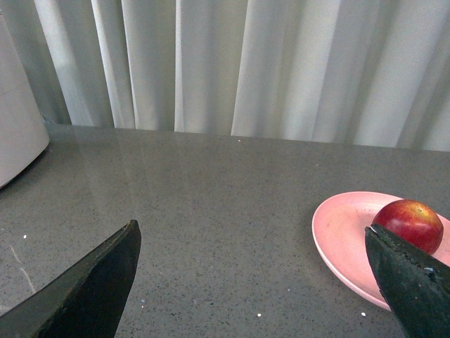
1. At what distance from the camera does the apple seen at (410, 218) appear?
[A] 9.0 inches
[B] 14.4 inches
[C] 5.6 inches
B
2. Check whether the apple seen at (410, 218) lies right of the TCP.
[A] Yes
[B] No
A
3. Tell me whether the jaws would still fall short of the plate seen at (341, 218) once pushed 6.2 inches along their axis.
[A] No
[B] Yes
B
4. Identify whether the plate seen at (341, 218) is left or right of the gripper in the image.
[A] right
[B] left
A
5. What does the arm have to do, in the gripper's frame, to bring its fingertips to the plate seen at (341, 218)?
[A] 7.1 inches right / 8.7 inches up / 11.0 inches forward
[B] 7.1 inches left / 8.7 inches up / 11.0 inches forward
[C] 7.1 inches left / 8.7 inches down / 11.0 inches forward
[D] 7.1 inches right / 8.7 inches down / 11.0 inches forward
D
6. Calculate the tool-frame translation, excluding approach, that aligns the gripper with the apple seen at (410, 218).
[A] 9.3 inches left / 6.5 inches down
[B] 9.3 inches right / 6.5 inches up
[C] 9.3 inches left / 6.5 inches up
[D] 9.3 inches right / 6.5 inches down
D
